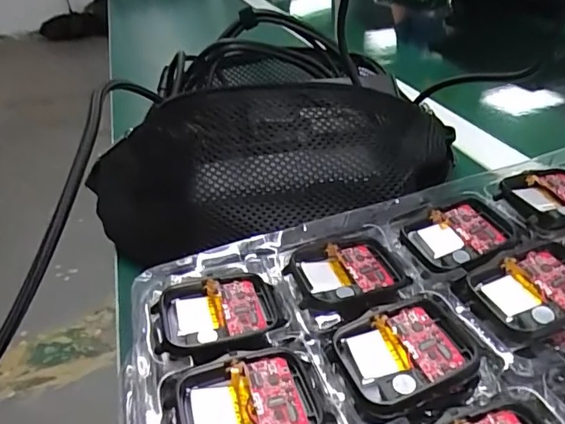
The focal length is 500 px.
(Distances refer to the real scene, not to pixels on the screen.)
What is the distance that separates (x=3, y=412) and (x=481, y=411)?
125.3cm

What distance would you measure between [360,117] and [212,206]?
11.2 cm

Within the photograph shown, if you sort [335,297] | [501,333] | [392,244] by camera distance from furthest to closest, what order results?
[392,244]
[335,297]
[501,333]

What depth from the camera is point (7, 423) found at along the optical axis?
110.9 cm

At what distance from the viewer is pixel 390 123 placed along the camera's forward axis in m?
0.341

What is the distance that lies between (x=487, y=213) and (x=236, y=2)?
3.877ft

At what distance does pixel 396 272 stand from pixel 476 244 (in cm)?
3.9

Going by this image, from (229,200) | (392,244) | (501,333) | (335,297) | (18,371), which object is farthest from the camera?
(18,371)

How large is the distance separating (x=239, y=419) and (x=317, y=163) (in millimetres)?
185

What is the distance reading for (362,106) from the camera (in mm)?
326

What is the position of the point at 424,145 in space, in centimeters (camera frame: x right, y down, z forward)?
(10.2, -4.8, 35.3)

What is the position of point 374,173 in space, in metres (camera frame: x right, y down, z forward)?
(0.059, -0.025, 0.320)

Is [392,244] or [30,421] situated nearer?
[392,244]

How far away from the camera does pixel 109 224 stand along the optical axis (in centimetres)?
37.9

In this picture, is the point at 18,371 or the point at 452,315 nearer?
the point at 452,315

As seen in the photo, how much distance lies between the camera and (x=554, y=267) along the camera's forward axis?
7.51 inches

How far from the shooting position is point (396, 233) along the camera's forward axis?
231 millimetres

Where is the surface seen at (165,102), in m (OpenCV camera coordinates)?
(-0.079, -0.074, 0.341)

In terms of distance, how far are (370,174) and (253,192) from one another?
0.248ft

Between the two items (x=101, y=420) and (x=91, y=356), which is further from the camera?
(x=91, y=356)

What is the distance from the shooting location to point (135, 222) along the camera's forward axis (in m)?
0.354

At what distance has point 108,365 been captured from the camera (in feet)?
3.939

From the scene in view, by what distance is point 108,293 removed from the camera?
4.978 ft
